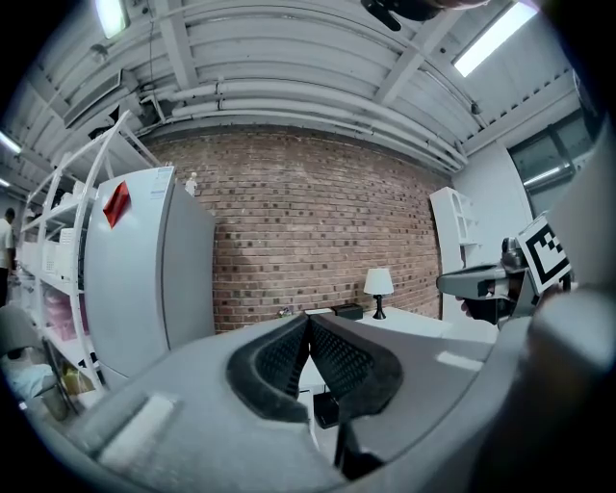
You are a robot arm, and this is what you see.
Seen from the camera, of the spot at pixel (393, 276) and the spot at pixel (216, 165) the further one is the spot at pixel (393, 276).
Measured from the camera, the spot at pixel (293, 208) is 112.0 cm away.
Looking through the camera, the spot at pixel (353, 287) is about 112.9 cm away.
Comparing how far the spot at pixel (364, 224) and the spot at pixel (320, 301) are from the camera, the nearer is the spot at pixel (320, 301).
